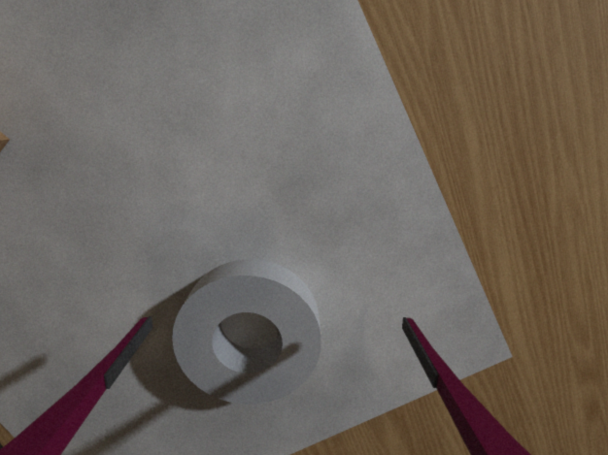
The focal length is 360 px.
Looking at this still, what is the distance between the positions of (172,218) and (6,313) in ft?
0.325

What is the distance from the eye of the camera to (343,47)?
5.87 inches

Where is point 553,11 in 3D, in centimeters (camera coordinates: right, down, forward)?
(10.1, -8.8, 14.7)

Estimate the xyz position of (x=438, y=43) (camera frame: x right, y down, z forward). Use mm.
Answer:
(55, -76, 150)

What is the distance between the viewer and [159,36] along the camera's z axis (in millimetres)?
147

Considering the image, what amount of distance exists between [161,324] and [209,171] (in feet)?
0.271

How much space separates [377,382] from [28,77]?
0.216 meters

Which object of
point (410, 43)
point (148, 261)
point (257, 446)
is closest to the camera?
point (410, 43)

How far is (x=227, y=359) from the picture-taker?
17.4cm

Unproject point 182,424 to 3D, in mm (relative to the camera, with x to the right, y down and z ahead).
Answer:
(-67, 109, 202)

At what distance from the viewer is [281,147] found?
0.160 meters

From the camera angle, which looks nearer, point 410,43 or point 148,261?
point 410,43

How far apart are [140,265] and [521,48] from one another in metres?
0.194

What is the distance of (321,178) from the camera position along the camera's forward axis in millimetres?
164

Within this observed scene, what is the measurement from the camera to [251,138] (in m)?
0.159

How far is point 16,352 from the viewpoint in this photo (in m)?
0.187

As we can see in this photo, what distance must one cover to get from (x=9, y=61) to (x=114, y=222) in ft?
0.248

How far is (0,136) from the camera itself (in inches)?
6.02

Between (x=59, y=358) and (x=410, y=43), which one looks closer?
(x=410, y=43)

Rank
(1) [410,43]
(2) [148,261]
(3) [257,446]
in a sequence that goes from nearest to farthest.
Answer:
1. (1) [410,43]
2. (2) [148,261]
3. (3) [257,446]

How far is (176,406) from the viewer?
0.651 ft

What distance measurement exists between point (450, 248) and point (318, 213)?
6.6cm
